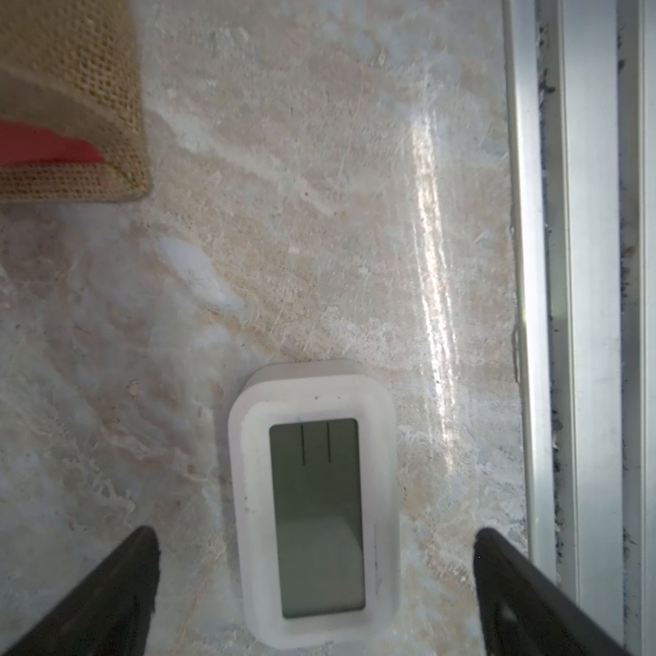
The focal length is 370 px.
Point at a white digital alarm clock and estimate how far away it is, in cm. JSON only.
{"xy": [313, 505], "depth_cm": 11.8}
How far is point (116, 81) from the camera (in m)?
0.11
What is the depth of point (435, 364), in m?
0.14
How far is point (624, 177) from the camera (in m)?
0.14
